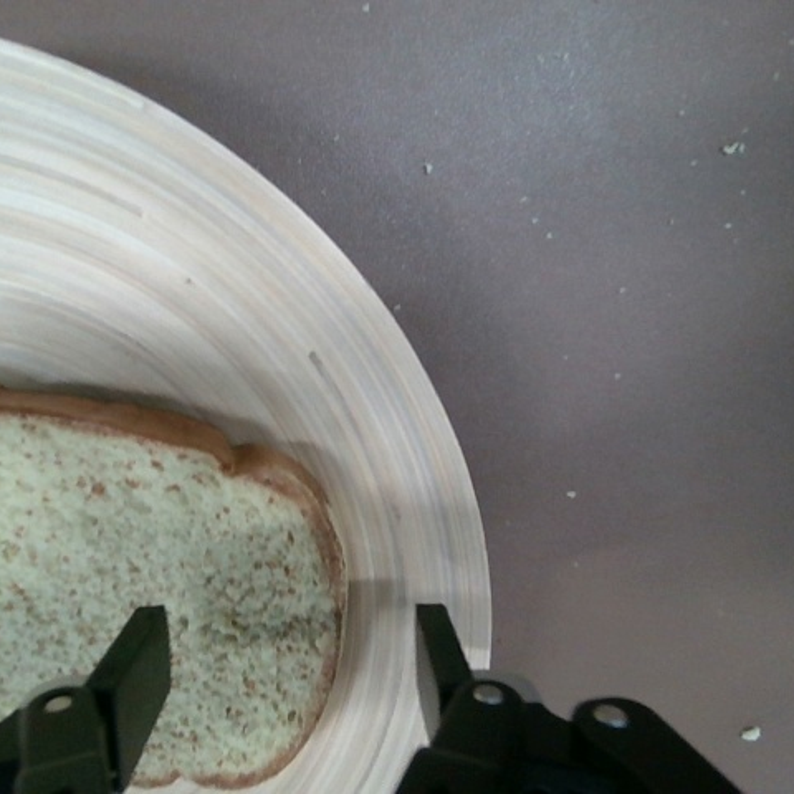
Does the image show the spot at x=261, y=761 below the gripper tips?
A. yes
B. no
A. yes
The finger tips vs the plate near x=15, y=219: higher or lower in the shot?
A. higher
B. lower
B. lower
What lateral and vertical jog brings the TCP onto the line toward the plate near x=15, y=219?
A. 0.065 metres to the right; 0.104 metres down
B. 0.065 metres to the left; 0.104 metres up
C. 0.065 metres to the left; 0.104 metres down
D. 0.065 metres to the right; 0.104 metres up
B. 0.065 metres to the left; 0.104 metres up
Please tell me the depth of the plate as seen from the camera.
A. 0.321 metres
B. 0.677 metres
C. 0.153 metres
C. 0.153 metres
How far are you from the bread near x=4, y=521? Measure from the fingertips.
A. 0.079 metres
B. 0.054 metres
A. 0.079 metres
